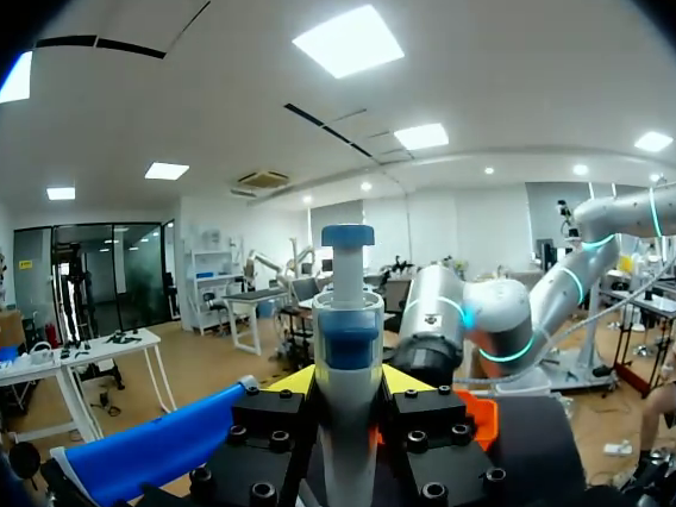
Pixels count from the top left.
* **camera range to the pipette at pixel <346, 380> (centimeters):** 11.7
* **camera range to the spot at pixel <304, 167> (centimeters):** 383.0
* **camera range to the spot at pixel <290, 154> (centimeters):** 324.1
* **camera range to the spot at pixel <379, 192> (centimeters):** 517.5
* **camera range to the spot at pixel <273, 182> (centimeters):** 430.6
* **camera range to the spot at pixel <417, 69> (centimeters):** 156.7
